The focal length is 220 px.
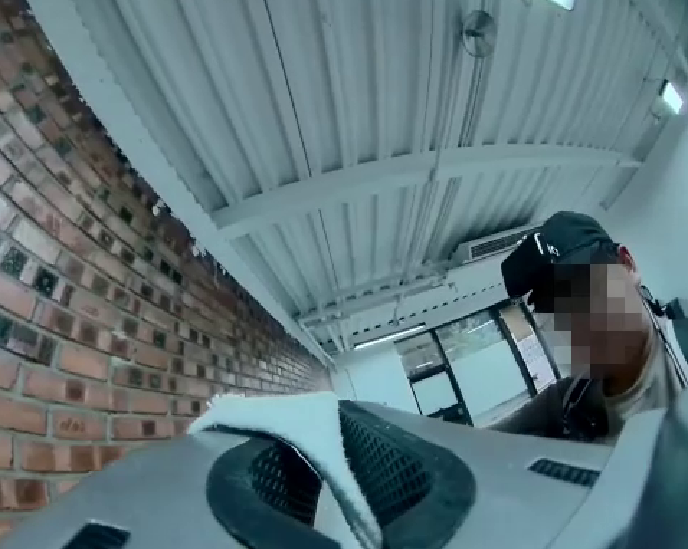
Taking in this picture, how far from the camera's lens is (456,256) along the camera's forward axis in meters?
2.37

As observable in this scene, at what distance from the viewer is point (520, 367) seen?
3794 millimetres

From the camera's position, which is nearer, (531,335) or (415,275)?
(415,275)

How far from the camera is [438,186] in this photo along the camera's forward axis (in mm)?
1673

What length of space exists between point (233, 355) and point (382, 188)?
1238 millimetres

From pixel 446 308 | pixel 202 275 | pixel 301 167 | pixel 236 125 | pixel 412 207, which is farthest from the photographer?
pixel 446 308

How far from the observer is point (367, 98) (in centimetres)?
101.2

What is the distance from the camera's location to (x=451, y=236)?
231.3 centimetres

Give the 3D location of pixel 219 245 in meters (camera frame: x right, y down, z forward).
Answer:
(-0.675, -0.172, 1.084)

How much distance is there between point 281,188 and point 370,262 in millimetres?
1269

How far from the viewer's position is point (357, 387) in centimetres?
366.3

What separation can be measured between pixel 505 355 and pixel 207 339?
5459 millimetres

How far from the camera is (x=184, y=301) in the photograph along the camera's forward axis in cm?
64.8

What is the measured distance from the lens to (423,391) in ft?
12.25

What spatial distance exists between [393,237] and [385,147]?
0.93 m

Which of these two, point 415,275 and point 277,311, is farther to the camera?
point 415,275

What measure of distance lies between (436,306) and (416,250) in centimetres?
246.8

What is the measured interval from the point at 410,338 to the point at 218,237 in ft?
13.39

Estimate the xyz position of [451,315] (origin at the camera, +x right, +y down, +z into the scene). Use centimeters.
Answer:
(227.5, 83.5, 430.8)

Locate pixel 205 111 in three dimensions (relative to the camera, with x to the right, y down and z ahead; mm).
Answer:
(-644, -801, 806)

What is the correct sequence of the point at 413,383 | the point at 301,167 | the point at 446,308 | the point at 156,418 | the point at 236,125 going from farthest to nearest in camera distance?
the point at 446,308, the point at 413,383, the point at 301,167, the point at 236,125, the point at 156,418

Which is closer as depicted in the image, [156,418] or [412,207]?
[156,418]

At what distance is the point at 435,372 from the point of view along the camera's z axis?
3900mm
